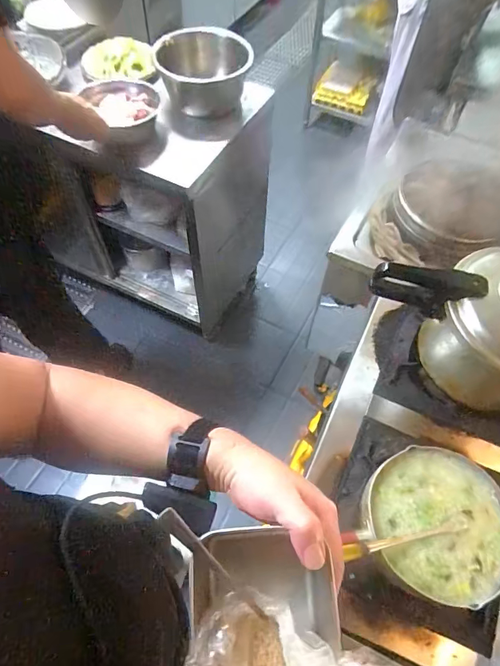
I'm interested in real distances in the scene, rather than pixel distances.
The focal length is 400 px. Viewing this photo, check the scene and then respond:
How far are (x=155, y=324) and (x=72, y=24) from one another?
950 millimetres

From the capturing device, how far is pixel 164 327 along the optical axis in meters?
1.76

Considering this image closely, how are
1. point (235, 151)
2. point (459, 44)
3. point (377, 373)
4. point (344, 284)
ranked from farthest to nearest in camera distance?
point (459, 44), point (235, 151), point (344, 284), point (377, 373)

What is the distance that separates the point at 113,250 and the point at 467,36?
1.29 meters

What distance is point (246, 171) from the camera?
1.23 metres

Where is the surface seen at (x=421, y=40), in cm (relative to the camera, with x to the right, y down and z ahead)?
(51.7, -85.2, 135.7)

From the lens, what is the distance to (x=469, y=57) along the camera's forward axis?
1.41 m

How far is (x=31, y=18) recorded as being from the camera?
1.35 m

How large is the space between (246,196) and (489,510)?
1.09 m

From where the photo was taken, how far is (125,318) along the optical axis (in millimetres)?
1770

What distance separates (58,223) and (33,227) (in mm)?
113

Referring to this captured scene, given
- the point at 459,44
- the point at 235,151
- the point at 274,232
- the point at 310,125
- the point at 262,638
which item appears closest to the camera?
the point at 262,638

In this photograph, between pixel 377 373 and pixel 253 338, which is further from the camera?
pixel 253 338

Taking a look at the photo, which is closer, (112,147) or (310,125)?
(112,147)

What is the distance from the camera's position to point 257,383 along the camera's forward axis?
1578 millimetres

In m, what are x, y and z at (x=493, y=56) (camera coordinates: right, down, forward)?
(0.686, -0.753, 1.263)

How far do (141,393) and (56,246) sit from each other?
1.38 metres

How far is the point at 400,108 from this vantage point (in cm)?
151.5

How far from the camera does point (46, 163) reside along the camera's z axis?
1.31 metres

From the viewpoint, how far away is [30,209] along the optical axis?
1482 millimetres

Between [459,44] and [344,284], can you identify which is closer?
[344,284]

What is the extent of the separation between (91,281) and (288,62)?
1595 mm

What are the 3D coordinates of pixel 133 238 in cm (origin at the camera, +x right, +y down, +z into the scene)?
(-39.6, -30.4, 143.0)
